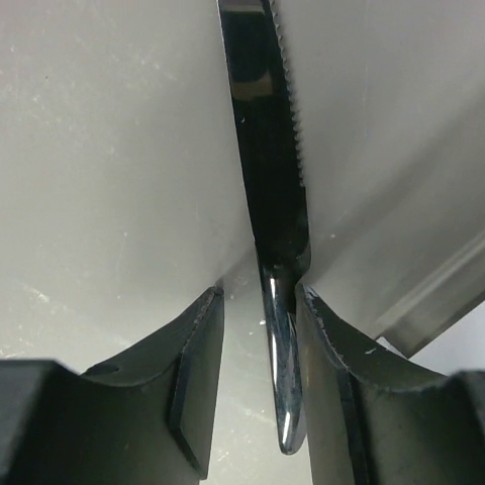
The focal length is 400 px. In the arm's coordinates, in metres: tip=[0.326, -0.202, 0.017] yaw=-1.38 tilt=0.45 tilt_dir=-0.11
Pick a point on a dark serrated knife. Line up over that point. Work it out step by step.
Dark serrated knife: pixel (258, 70)
Going straight down, the gripper lands at: (257, 292)
Error right in the picture ≈ 0.001 m
Error up in the picture ≈ 0.078 m
Picture right, in the arm's axes = (cos(yaw), sin(yaw)) = (cos(-1.38), sin(-1.38)) = (0.190, -0.982)
Picture up, in the arm's axes = (-sin(yaw), cos(yaw)) = (0.982, 0.190)
Move = error right × picture right + error up × picture up = 0.001 × (0.190, -0.982) + 0.078 × (0.982, 0.190) = (0.077, 0.014) m
Goal = tip + move = (0.326, -0.202) + (0.077, 0.014) = (0.403, -0.188) m
Length of the move = √(0.077² + 0.014²) = 0.078 m
Lined up to begin with (within 0.02 m)? 0.078 ≥ 0.02, so no
